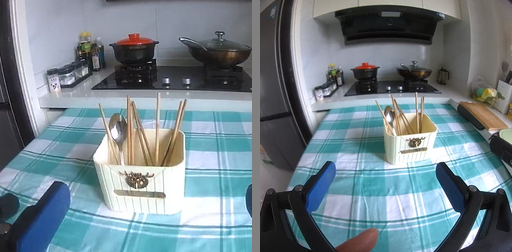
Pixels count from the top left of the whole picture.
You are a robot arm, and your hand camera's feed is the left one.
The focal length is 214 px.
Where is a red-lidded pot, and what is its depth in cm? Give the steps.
Pixel: (133, 49)
Endpoints: (113, 51), (155, 46)
Apparent size = sqrt((155 - 113)^2 + (51 - 46)^2) = 42 px
Real size ≈ 20.9 cm
Distance = focal length * real size / apparent size = 214 * 20.9 / 42 = 106.5 cm
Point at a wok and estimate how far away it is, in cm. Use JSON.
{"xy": [218, 52], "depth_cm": 85.9}
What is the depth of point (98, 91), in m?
0.915
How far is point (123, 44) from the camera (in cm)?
97.2
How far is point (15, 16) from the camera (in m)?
0.670
